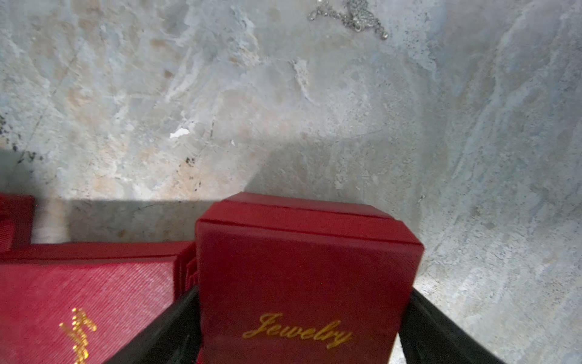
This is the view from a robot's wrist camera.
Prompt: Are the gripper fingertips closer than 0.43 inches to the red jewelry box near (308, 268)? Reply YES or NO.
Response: NO

